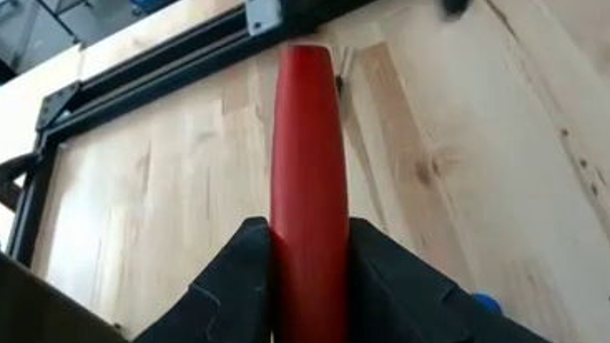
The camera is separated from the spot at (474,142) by 0.406 m.
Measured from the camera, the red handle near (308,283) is 0.088 m away.
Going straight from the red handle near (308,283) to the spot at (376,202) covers 0.327 m.
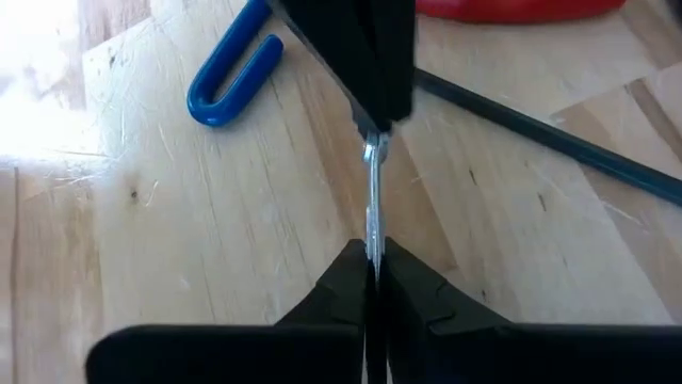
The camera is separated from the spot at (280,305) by 0.111 m.
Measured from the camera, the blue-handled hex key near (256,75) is 0.130 m away.
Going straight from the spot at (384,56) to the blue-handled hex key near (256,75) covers 0.078 m.
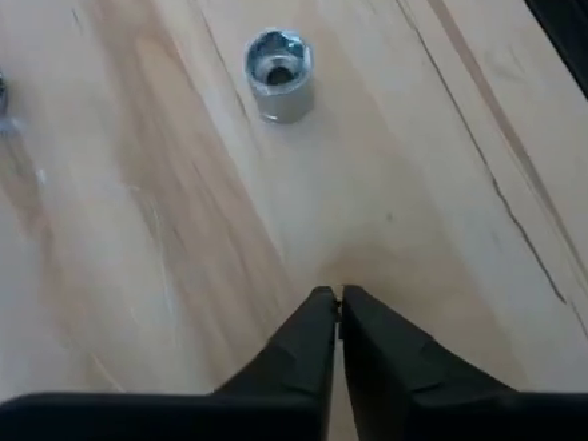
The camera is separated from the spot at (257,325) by 0.114 m.
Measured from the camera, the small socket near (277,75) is 0.118 m away.
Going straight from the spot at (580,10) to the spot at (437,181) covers 0.065 m.
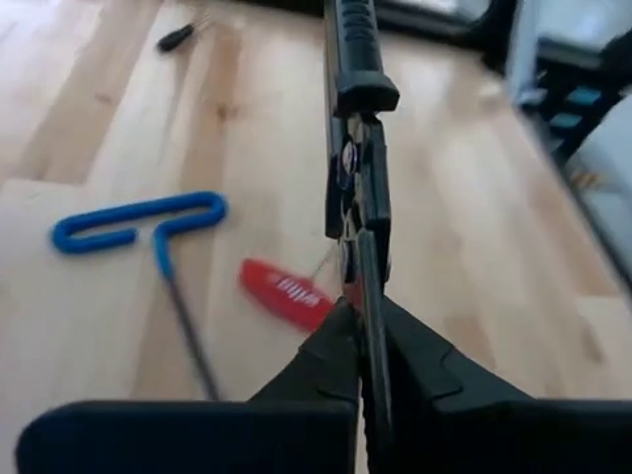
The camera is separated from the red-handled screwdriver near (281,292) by 0.244 m.
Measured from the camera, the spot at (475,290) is 0.295 m away.
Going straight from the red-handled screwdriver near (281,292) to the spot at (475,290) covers 0.141 m.
